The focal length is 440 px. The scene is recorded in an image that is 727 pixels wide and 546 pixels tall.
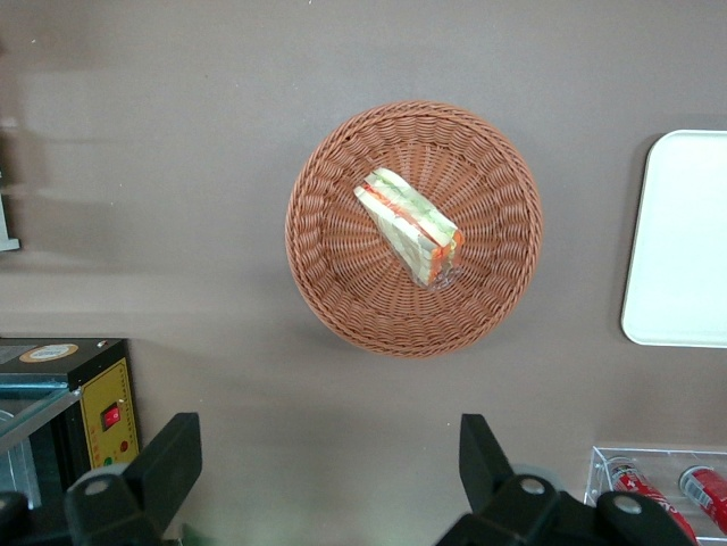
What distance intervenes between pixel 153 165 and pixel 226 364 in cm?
27.6

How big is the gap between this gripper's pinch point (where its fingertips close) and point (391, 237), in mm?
355

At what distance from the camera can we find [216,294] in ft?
1.915

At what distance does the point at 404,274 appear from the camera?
55.3 centimetres

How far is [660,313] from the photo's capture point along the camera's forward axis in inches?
22.01

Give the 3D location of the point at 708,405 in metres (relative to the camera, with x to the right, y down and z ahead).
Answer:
(0.458, 0.170, 0.587)

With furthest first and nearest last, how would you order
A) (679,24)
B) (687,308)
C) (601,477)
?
(601,477)
(687,308)
(679,24)

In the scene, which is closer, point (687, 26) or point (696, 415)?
point (687, 26)

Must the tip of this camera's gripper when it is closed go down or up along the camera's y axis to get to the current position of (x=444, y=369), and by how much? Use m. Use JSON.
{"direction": "down", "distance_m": 0.069}

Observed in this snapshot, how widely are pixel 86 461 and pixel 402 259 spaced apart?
0.444 meters

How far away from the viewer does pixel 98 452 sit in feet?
1.756

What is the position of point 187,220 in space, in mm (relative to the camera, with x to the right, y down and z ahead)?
(-229, -75, 564)

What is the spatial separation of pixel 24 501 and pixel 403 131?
1.544 feet

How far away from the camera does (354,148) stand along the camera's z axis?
19.97 inches

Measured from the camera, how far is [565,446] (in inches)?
24.04

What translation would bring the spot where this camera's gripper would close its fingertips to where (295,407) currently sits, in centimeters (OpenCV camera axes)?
(-8.7, 12.8, 45.2)

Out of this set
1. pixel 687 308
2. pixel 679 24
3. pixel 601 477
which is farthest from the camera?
pixel 601 477

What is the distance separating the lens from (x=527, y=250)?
50.3cm

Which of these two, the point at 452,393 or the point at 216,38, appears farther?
the point at 452,393

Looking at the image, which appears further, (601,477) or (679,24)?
(601,477)

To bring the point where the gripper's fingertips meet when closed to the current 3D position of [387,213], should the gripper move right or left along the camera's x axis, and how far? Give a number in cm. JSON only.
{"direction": "right", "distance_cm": 3.5}

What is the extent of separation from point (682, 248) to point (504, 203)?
0.234m

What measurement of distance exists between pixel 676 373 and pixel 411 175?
1.436 ft

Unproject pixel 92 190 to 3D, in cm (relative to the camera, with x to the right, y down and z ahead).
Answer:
(-35.1, -11.3, 56.0)

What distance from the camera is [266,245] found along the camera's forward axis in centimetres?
56.6

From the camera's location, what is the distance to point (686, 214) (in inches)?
20.95

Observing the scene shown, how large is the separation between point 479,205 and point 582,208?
128 mm
